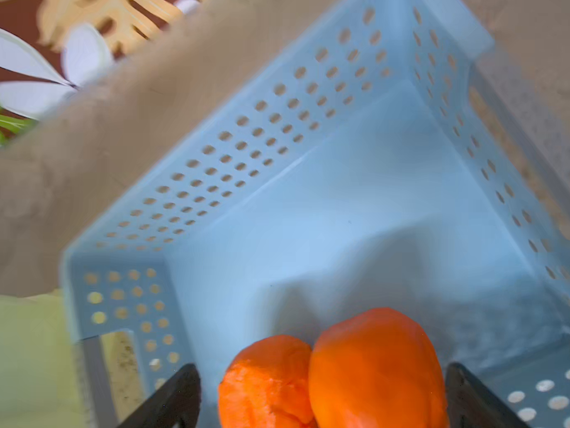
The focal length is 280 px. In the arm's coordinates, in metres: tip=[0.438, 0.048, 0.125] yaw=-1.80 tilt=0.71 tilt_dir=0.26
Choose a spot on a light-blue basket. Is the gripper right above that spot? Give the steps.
Light-blue basket: at (342, 197)
Going straight down, the gripper lands at: (356, 347)
Gap right in the picture ≈ -0.027 m
Gap up in the picture ≈ 0.086 m
Picture right, in the arm's axes = (cos(yaw), sin(yaw)) = (cos(-1.80), sin(-1.80)) = (-0.227, -0.974)
Picture up, in the arm's axes = (-sin(yaw), cos(yaw)) = (0.974, -0.227)
Move = gap right × picture right + gap up × picture up = -0.027 × (-0.227, -0.974) + 0.086 × (0.974, -0.227) = (0.090, 0.007) m
Target = tip + move = (0.438, 0.048) + (0.090, 0.007) = (0.528, 0.055) m
Distance to move = √(0.090² + 0.007²) = 0.090 m
Lined up (within 0.02 m)? 0.090 ≥ 0.02, so no
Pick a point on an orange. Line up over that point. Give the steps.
Orange: at (268, 424)
Going straight down, the gripper lands at: (356, 347)
Gap right in the picture ≈ -0.053 m
Gap up in the picture ≈ -0.045 m
Picture right, in the arm's axes = (cos(yaw), sin(yaw)) = (cos(-1.80), sin(-1.80)) = (-0.227, -0.974)
Picture up, in the arm's axes = (-sin(yaw), cos(yaw)) = (0.974, -0.227)
Move = gap right × picture right + gap up × picture up = -0.053 × (-0.227, -0.974) + (-0.045) × (0.974, -0.227) = (-0.032, 0.062) m
Target = tip + move = (0.438, 0.048) + (-0.032, 0.062) = (0.406, 0.110) m
Distance to move = √((-0.032)² + 0.062²) = 0.070 m
Lined up to begin with (within 0.02 m)? 0.070 ≥ 0.02, so no
